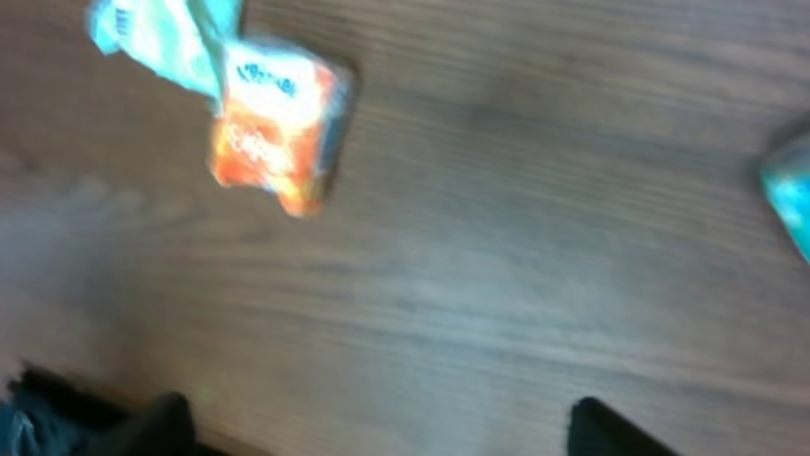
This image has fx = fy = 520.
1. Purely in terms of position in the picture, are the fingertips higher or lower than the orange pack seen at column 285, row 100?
Lower.
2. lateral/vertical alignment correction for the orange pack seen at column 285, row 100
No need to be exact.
46 millimetres left; 29 millimetres up.
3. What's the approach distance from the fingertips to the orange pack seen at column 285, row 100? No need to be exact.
151 millimetres.
